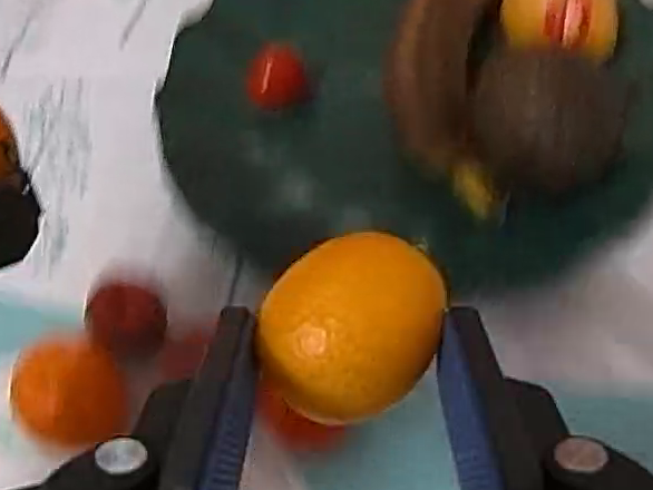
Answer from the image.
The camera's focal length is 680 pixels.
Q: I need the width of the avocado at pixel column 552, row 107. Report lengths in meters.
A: Approximately 0.057 m.
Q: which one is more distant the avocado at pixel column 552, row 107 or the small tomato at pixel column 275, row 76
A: The small tomato.
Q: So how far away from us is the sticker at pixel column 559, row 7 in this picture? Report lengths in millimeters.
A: Approximately 277 mm.
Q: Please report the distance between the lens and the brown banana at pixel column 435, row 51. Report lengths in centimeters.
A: Approximately 28.0 cm.
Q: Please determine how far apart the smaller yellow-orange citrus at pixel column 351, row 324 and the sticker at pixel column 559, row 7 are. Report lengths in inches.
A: Approximately 8.4 in.
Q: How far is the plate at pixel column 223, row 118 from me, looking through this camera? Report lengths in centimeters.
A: Approximately 31.4 cm.
